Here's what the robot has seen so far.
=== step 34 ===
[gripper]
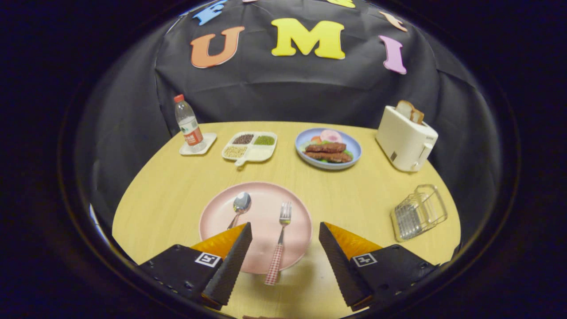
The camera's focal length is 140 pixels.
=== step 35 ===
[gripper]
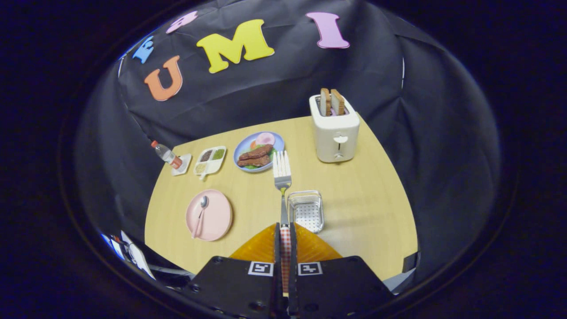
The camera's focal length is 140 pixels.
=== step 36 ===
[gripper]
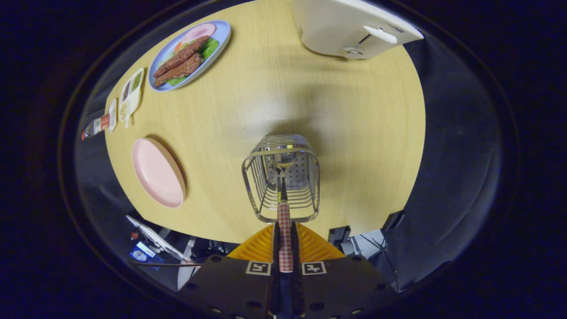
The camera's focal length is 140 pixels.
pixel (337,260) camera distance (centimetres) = 6
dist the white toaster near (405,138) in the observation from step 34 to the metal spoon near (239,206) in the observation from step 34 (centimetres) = 46
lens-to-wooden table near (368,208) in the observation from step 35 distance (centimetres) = 31
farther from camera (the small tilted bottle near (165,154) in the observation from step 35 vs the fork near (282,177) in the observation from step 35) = small tilted bottle
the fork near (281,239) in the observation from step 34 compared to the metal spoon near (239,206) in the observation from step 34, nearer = fork
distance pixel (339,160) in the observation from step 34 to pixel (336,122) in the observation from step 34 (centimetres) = 45
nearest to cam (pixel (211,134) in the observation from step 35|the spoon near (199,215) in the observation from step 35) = spoon near (199,215) in the observation from step 35
